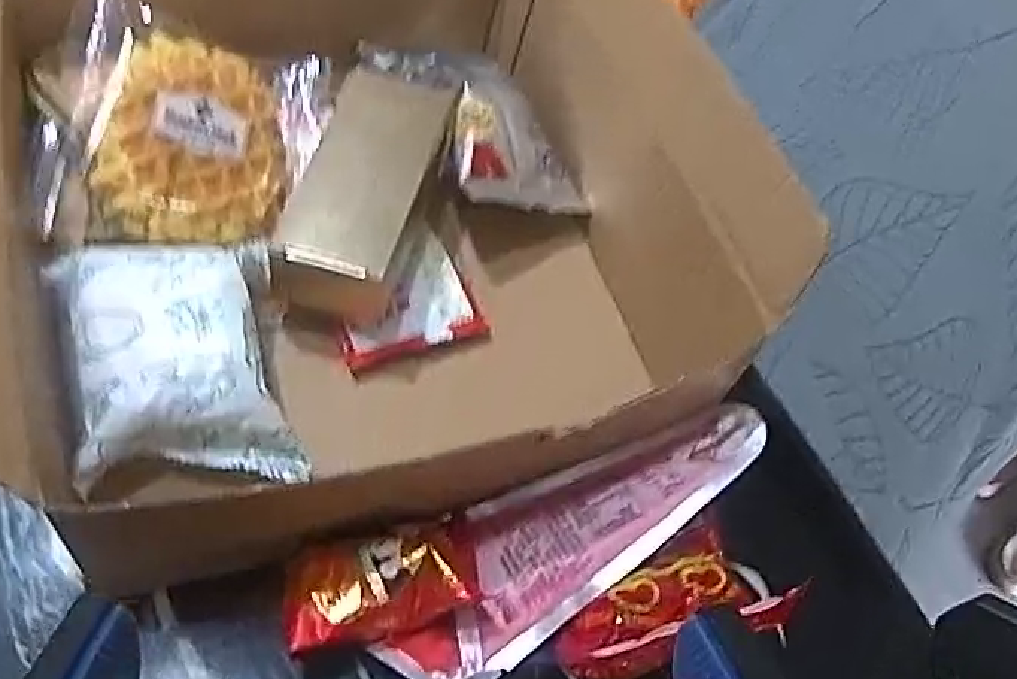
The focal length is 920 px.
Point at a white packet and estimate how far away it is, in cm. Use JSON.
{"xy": [164, 351], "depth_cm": 29.6}
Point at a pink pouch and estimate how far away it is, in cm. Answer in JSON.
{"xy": [582, 532], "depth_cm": 29.5}
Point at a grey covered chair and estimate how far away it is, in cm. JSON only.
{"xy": [999, 135], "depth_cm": 49.6}
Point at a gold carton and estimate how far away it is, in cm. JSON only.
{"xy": [373, 172], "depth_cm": 34.0}
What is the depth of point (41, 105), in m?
0.36
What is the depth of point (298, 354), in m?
0.35
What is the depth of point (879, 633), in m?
0.32
